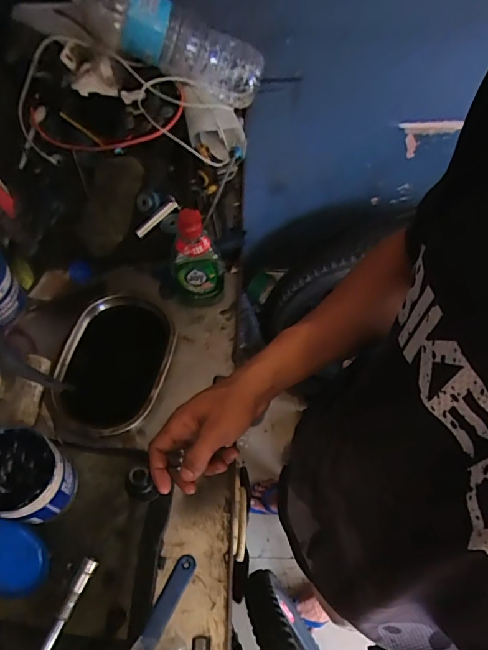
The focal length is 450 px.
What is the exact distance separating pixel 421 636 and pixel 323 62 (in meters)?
0.956

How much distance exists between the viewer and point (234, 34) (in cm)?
89.8

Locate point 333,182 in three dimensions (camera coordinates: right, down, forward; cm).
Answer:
(21.2, -31.8, 115.8)

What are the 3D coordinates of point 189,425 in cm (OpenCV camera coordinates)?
(-5.6, 10.5, 43.8)

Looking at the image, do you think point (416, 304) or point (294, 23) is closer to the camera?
point (416, 304)

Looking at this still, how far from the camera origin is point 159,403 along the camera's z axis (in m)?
0.611

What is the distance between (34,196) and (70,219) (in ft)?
0.225

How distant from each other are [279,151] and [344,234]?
1.037ft

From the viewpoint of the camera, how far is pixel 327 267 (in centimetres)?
112.2

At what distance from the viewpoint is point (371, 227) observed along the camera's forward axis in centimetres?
127.1

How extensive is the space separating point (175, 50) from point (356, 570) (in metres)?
0.835

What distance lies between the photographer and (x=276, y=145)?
3.483ft

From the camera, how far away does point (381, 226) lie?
1.260 meters

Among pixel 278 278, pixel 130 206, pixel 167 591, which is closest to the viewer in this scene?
pixel 167 591

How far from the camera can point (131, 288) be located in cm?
70.6

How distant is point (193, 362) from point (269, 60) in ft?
1.840

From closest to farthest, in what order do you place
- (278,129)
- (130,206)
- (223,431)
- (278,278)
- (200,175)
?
(223,431) < (130,206) < (200,175) < (278,129) < (278,278)

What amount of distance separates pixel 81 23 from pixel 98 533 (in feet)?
2.703

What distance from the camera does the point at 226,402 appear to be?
16.89 inches

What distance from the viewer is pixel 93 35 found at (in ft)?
2.819

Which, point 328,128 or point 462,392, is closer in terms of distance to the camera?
point 462,392

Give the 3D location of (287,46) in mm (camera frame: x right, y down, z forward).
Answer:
(73, -461, 888)

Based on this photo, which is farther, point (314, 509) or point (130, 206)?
point (130, 206)
